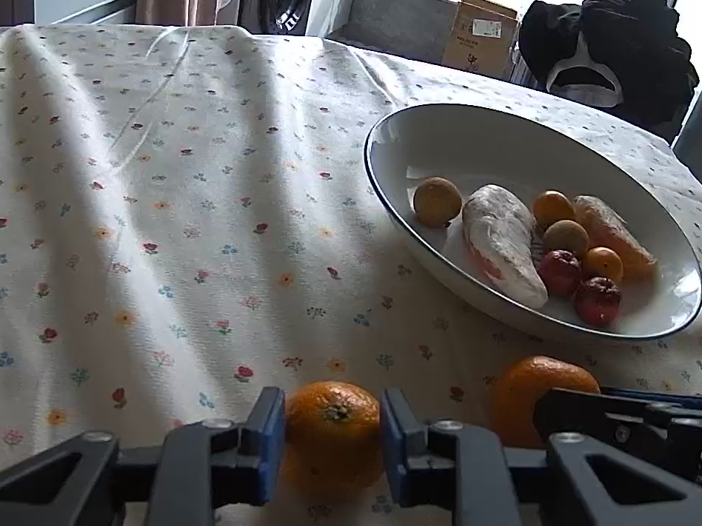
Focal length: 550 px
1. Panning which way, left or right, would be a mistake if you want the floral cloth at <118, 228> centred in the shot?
Right
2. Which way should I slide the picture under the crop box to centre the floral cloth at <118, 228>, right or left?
Right
